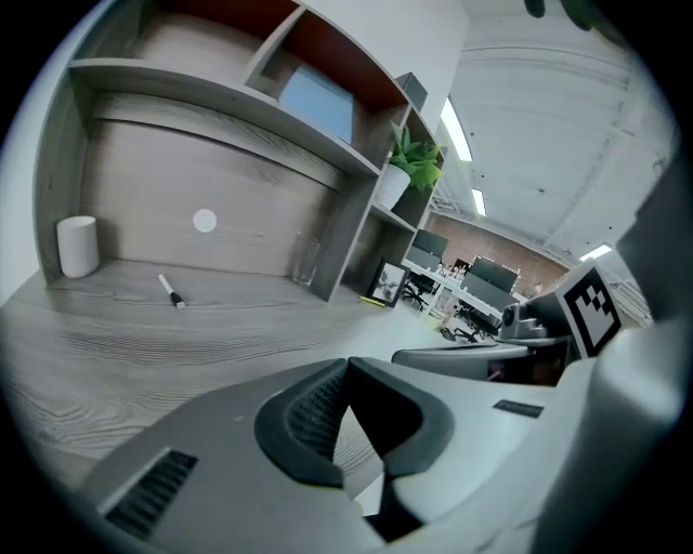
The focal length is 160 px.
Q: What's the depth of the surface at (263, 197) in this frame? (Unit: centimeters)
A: 32.8 centimeters
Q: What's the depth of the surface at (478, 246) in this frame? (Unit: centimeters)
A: 378.3 centimeters
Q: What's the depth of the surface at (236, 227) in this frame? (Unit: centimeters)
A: 32.3 centimeters
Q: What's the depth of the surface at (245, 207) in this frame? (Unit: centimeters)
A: 31.5 centimeters
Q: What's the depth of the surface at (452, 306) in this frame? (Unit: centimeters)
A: 227.9 centimeters
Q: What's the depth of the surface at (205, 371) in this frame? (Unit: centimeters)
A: 13.7 centimeters
